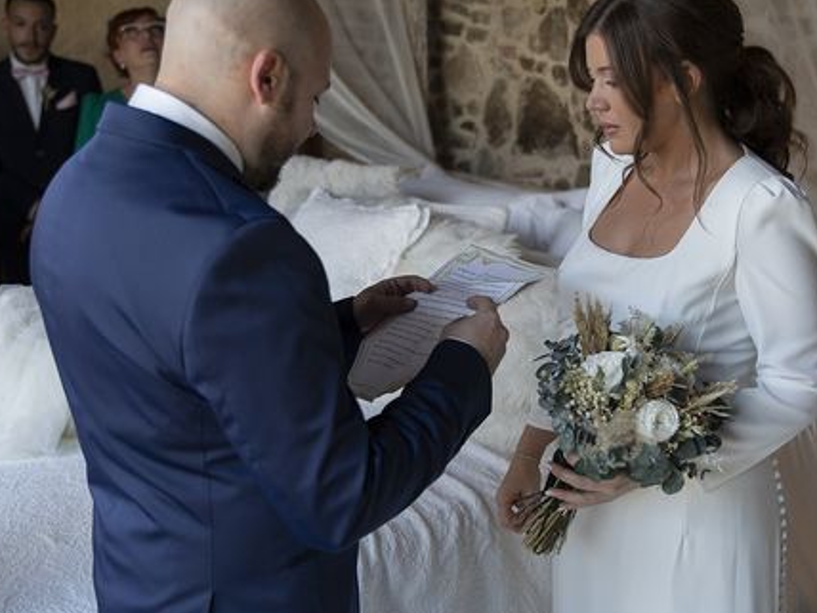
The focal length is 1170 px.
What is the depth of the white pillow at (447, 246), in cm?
325.0
